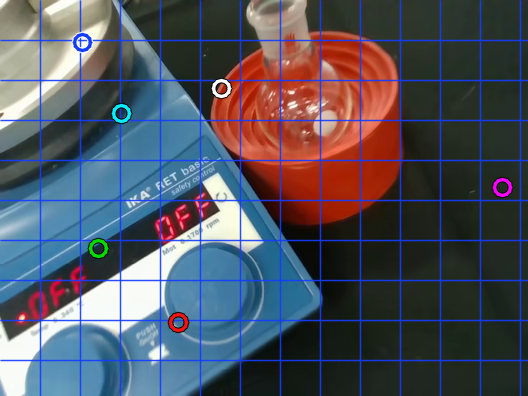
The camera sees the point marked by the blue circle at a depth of 24.8 cm.
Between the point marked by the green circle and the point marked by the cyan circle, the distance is 7.8 cm.
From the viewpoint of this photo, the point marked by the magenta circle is 24.7 cm away.
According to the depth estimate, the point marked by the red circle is 20.2 cm from the camera.
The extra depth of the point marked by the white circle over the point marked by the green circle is 5.0 cm.
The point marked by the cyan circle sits 26.2 cm from the camera.
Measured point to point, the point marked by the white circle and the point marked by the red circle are 12.8 cm apart.
